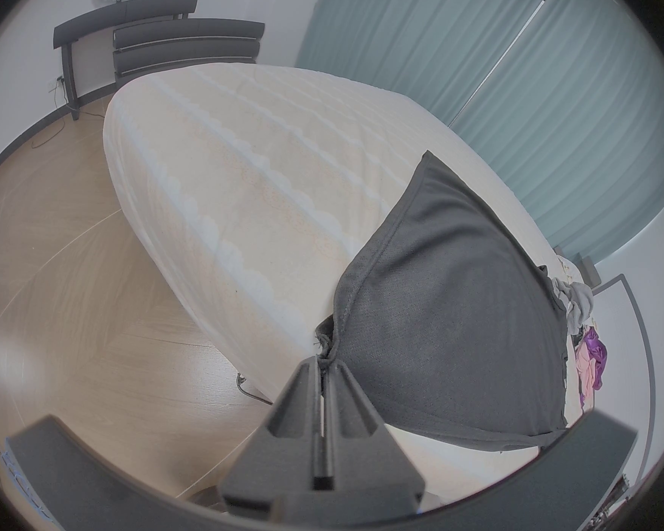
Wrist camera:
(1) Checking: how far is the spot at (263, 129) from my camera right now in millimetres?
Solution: I'd say 187 mm.
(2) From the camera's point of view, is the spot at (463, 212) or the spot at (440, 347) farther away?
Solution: The spot at (463, 212) is further.
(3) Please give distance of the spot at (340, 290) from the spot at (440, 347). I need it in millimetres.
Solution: Around 97 mm.
